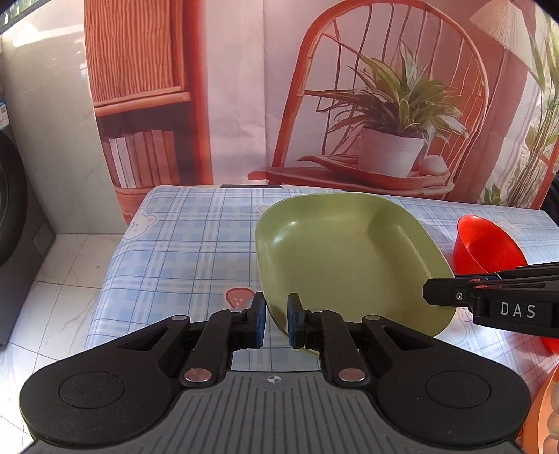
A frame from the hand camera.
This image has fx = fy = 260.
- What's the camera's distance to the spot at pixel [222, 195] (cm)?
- Roughly 34.9 cm.
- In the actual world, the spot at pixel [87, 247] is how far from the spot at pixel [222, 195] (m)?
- Straight line: 0.923 m.
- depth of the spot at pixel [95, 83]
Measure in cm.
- It's about 30.0 cm away.
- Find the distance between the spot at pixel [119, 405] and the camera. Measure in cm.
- The spot at pixel [119, 405] sits about 4.2 cm away.
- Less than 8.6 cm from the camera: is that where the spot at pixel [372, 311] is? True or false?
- False.
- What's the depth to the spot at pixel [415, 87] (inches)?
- 13.6 in from the camera.
